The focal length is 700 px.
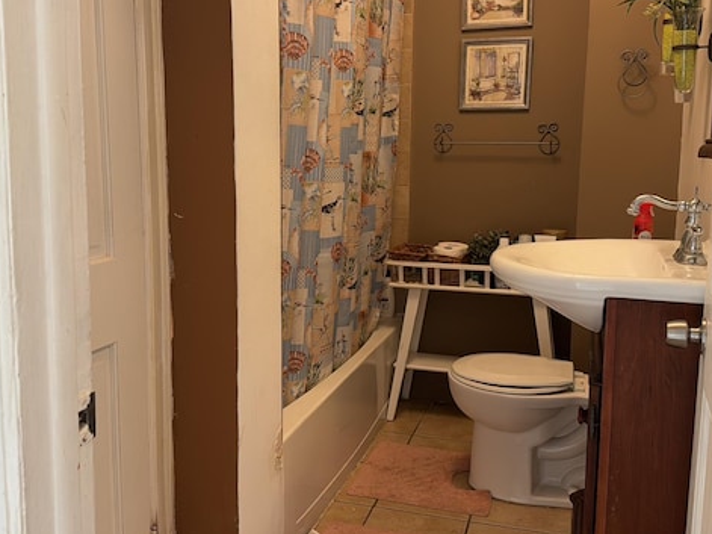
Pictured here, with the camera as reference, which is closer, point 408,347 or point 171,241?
point 171,241

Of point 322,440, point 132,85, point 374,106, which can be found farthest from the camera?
point 374,106

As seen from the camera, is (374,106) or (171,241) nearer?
(171,241)

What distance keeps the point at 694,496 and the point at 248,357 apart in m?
1.01

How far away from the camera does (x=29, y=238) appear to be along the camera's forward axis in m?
0.67

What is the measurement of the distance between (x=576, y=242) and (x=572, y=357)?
1.27 metres

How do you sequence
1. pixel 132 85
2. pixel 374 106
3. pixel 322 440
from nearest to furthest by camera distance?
pixel 132 85 → pixel 322 440 → pixel 374 106

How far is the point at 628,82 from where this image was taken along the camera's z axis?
2647 millimetres

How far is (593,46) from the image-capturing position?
8.81ft

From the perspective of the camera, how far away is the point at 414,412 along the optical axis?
129 inches

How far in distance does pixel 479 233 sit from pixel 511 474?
3.71 ft

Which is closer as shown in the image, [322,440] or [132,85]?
[132,85]

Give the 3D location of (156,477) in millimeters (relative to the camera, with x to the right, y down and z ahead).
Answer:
(-469, 493, 1661)

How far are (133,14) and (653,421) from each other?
132cm

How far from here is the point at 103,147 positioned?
1.37 meters

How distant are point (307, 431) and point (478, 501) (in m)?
0.70

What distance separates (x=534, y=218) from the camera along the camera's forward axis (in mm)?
3103

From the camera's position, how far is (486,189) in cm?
315

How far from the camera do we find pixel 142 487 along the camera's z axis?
161 cm

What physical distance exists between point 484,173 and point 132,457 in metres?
2.09

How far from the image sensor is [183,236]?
1597mm

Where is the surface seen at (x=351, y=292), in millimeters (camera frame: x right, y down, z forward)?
(-18, 98, 2703)

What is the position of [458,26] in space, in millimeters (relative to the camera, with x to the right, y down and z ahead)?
(455, -1065, 3080)
